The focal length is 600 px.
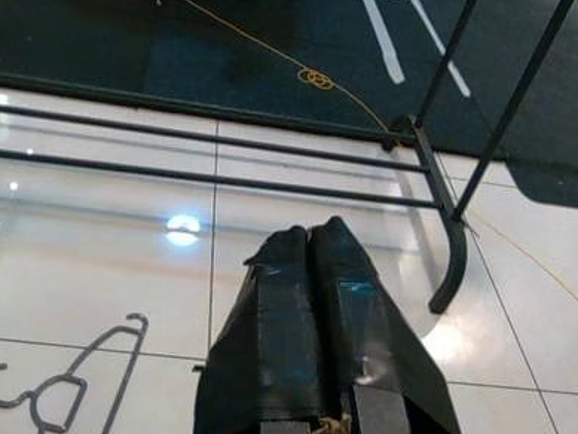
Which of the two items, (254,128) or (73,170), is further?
(254,128)

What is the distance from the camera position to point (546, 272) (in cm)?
123.8

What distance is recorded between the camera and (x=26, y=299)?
2.899 feet

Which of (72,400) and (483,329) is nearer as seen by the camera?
(72,400)

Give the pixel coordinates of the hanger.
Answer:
(60, 422)

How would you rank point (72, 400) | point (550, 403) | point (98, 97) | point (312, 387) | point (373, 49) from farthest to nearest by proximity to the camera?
point (373, 49), point (98, 97), point (550, 403), point (72, 400), point (312, 387)

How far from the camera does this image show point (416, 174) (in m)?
1.361

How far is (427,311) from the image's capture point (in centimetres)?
107.8

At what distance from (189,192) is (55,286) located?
320 millimetres

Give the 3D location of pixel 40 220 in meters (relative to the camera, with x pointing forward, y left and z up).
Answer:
(0.995, 0.421, -0.007)

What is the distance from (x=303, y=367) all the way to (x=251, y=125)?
51.17 inches

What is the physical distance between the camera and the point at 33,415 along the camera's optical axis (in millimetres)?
771

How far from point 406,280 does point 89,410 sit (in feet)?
1.942

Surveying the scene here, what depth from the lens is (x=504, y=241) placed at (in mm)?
1274

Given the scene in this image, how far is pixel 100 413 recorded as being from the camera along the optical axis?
2.611ft

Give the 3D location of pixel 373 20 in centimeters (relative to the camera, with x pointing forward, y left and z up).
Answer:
(187.8, -26.4, 61.8)

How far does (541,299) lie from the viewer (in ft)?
3.866

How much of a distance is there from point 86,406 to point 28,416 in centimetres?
7.3
